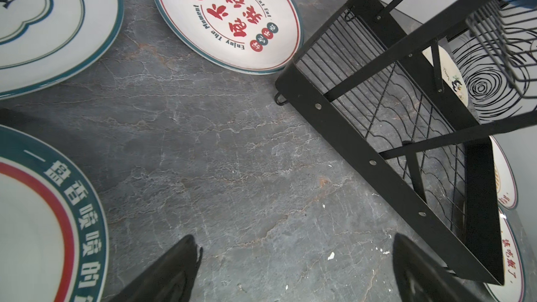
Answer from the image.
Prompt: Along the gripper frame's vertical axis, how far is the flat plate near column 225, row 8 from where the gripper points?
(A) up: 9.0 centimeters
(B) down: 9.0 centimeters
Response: (A) up: 9.0 centimeters

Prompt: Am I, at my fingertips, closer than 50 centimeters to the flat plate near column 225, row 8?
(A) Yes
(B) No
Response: (A) Yes

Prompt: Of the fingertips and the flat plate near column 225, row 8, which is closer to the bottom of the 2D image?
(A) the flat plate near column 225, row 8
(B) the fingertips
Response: (B) the fingertips

